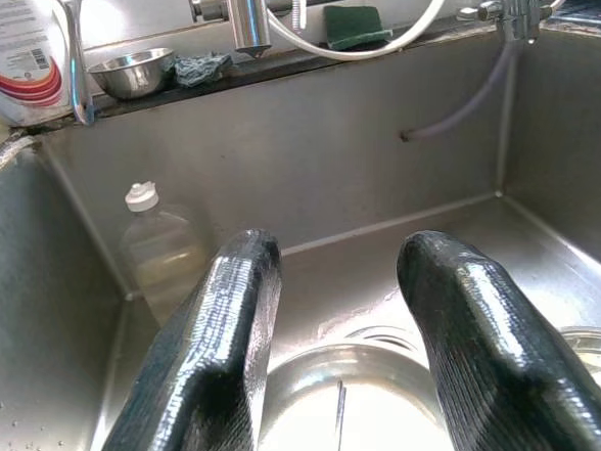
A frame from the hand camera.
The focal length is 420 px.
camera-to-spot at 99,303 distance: 44.0 cm
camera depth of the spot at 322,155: 48.1 cm
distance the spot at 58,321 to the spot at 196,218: 18.3 cm
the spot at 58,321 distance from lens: 35.3 cm
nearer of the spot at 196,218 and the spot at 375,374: the spot at 375,374
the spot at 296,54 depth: 42.9 cm
